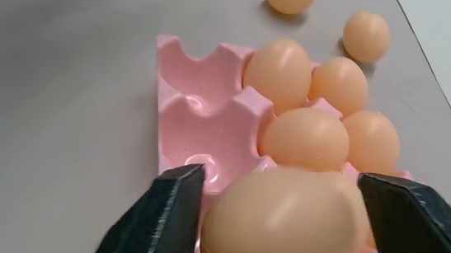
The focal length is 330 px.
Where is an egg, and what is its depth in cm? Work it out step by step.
Pixel: (277, 72)
Edges: (256, 52), (307, 94)
Apparent span = √((307 − 256)² + (94 − 52)²) = 66 px
Real span ≈ 3.9 cm
Distance from the camera = focal length × real span ÷ apparent span = 330 × 3.9 ÷ 66 = 19.5 cm
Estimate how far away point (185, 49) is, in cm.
22.3
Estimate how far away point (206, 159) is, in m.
0.168
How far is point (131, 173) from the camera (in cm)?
16.0
